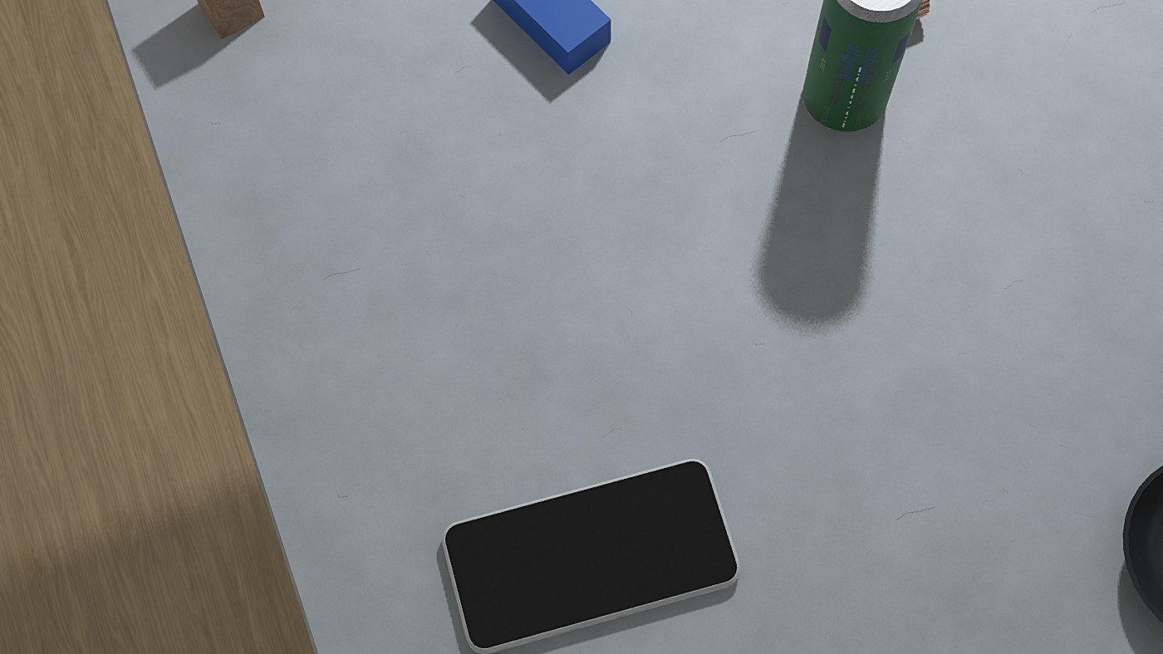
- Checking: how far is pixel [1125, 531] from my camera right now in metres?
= 0.887
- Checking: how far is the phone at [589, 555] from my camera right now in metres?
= 0.898
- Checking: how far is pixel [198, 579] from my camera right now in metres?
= 1.685
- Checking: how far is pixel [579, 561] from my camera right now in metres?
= 0.896
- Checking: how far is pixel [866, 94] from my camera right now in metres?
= 0.955
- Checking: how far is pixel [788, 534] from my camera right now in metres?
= 0.910
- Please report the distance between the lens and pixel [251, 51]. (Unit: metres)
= 1.027
